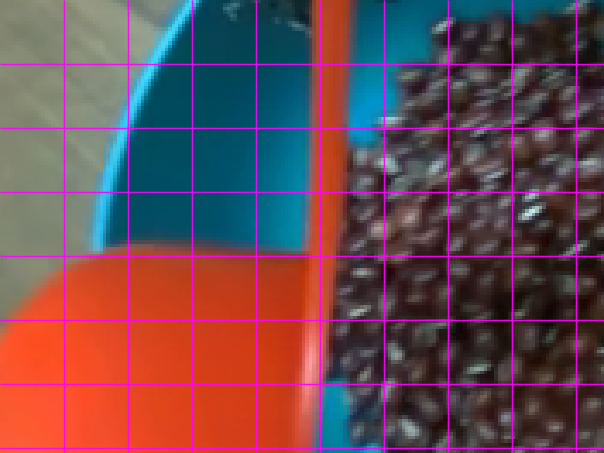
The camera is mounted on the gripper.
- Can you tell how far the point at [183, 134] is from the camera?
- 19.0 centimeters
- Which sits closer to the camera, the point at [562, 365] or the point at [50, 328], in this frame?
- the point at [50, 328]
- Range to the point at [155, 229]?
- 19.0 centimeters
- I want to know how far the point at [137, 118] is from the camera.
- 17.6 centimeters
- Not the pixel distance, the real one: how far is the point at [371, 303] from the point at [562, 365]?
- 4.3 centimeters
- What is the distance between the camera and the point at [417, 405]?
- 21.4 centimeters
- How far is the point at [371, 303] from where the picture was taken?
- 21.8 centimeters
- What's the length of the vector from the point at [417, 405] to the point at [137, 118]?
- 8.7 centimeters
